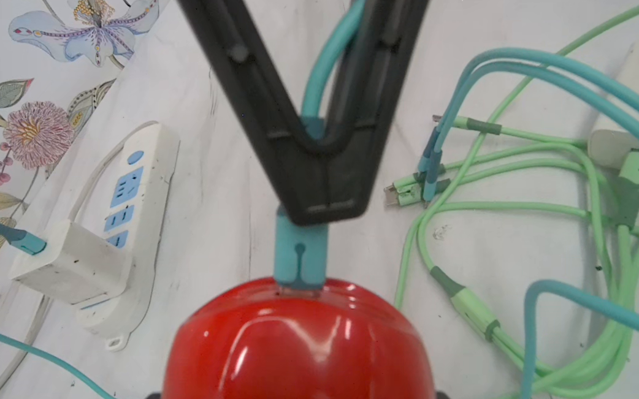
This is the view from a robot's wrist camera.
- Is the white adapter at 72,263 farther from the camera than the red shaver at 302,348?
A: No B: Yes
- B
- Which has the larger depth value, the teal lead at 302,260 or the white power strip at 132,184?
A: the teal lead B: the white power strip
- B
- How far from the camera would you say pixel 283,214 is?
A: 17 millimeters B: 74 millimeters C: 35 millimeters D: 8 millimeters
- B
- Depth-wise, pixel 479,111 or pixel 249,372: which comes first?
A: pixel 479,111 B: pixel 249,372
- B
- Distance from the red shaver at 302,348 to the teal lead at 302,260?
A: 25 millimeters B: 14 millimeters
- B
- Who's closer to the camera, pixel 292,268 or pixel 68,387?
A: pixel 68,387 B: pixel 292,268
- B
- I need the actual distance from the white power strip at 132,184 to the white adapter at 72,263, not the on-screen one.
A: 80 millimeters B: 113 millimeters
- B
